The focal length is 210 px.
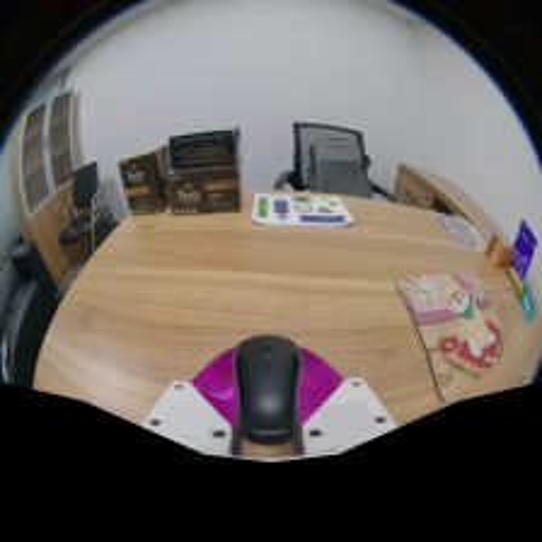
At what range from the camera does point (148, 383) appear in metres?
0.166

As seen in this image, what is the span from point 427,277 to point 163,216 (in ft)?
1.729

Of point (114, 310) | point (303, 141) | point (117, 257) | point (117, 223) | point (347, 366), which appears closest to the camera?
point (347, 366)

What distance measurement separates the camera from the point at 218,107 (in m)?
1.133

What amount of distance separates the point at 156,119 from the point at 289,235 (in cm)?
164.6

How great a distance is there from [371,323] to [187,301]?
22.8cm

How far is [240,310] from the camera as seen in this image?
0.242m

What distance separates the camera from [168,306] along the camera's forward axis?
24.1 cm

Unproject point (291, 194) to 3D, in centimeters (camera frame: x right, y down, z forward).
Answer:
(4.8, -18.0, 48.6)

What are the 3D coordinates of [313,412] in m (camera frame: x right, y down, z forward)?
(0.019, 0.063, 0.077)

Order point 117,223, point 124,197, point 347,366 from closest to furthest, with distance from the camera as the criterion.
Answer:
1. point 347,366
2. point 124,197
3. point 117,223

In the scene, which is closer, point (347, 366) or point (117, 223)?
point (347, 366)

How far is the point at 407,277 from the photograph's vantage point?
0.938ft

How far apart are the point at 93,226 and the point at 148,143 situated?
79.4 cm

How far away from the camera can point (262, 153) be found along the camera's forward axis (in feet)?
4.540

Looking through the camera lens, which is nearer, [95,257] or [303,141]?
[95,257]

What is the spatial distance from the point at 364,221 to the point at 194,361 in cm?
39.7

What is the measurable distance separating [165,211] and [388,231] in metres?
0.483

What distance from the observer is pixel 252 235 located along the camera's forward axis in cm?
35.4

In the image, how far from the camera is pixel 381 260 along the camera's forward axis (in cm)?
31.7

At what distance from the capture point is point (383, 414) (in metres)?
0.065

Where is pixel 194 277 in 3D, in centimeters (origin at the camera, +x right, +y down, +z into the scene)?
(-10.6, 1.0, 28.0)

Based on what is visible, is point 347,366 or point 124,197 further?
point 124,197
